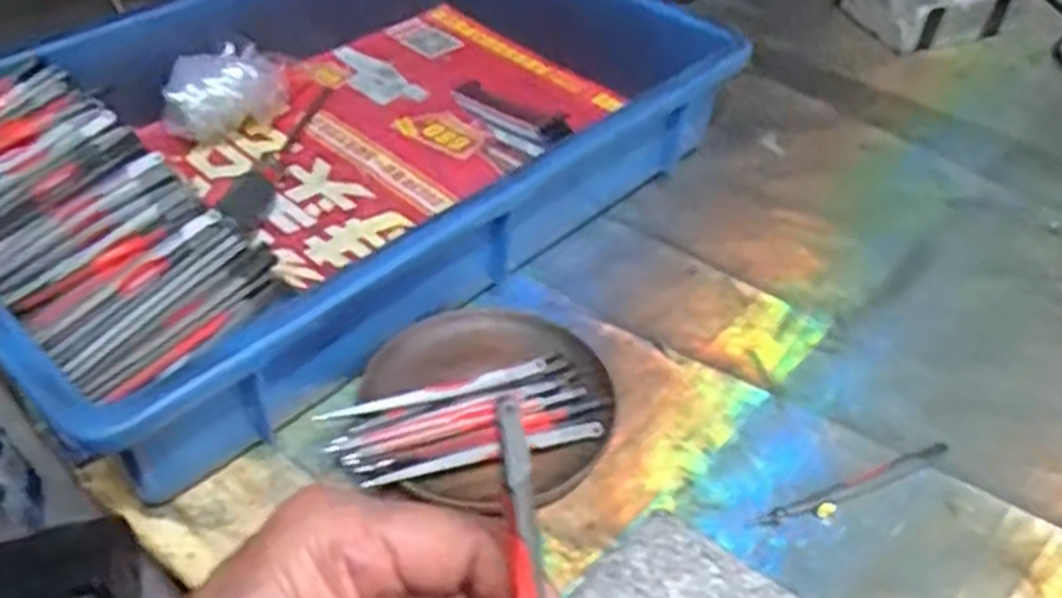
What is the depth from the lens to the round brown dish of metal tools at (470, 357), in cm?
41.4
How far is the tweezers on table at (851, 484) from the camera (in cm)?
40.3
